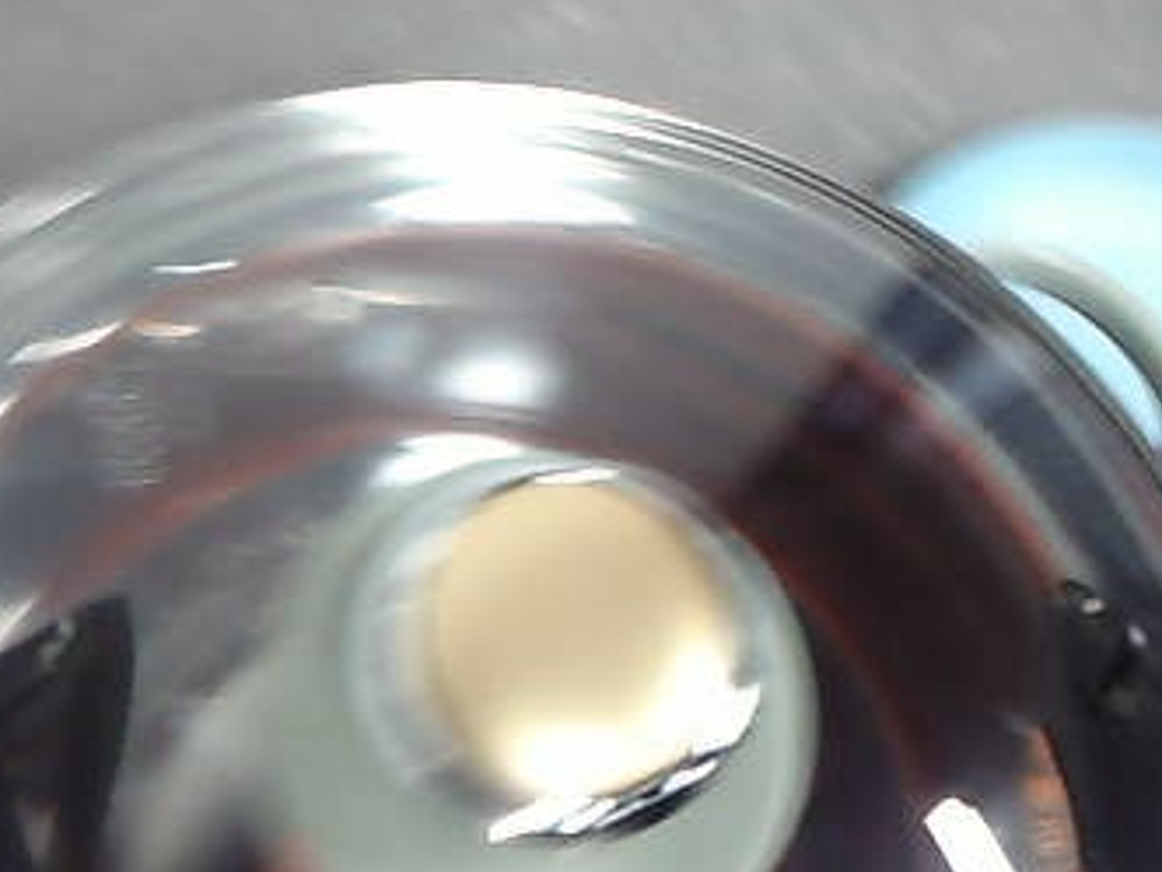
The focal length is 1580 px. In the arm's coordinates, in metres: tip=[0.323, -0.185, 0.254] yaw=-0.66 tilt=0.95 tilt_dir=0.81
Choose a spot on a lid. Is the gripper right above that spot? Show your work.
Lid: pixel (677, 863)
Where the gripper would land: (525, 824)
Gap right in the picture: about 0.020 m
Gap up in the picture: about 0.002 m
Picture right, in the arm's axes = (cos(yaw), sin(yaw)) = (cos(-0.66), sin(-0.66)) = (0.790, -0.613)
Picture up, in the arm's axes = (-sin(yaw), cos(yaw)) = (0.613, 0.790)
Move = gap right * picture right + gap up * picture up = 0.020 * (0.790, -0.613) + 0.002 * (0.613, 0.790) = (0.017, -0.011) m
Goal = tip + move = (0.323, -0.185) + (0.017, -0.011) = (0.340, -0.196) m
Distance to move = sqrt(0.017^2 + (-0.011)^2) = 0.02025 m
Lined up (within 0.02 m)? 0.02025 >= 0.02, so no
